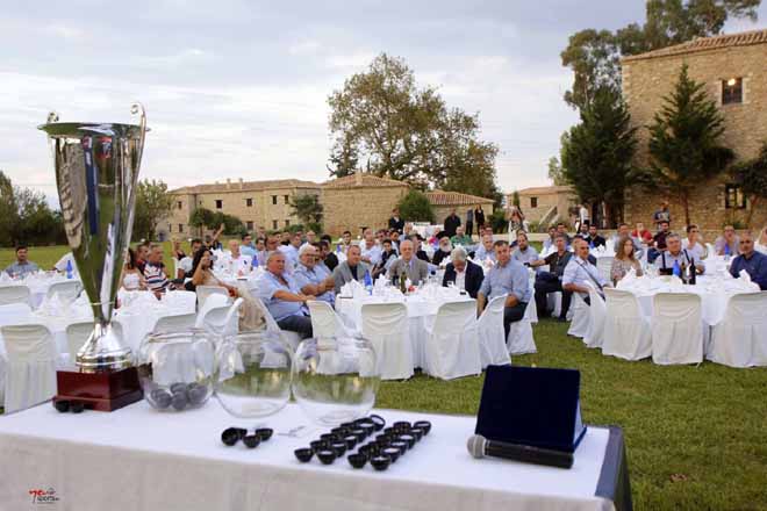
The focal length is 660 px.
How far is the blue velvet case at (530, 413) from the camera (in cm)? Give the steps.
Endpoints: (475, 427), (585, 428)
Actual span ≈ 33.3 cm
Span in pixels = √((585 - 475)² + (428 - 427)²) = 110 px
Distance from the camera = focal length × actual span / span in pixels = 660 × 33.3 / 110 = 199.8 cm
